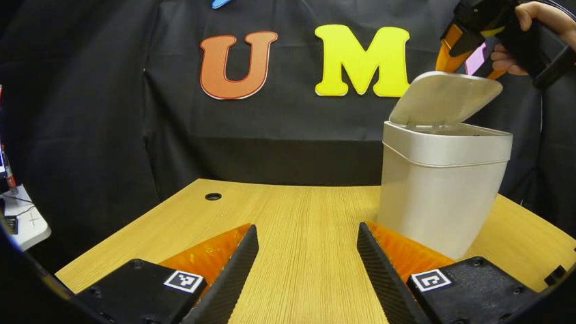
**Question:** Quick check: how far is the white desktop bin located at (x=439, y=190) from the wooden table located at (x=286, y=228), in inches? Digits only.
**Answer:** 13.7

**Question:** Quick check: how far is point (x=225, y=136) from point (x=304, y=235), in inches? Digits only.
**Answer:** 19.7

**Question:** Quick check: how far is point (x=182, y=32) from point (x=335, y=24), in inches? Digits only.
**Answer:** 24.4

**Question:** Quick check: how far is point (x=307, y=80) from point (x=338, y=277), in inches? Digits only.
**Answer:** 26.1

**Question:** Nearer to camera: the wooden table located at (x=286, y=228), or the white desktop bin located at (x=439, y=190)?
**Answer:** white desktop bin

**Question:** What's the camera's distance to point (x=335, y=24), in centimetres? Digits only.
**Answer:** 62.9

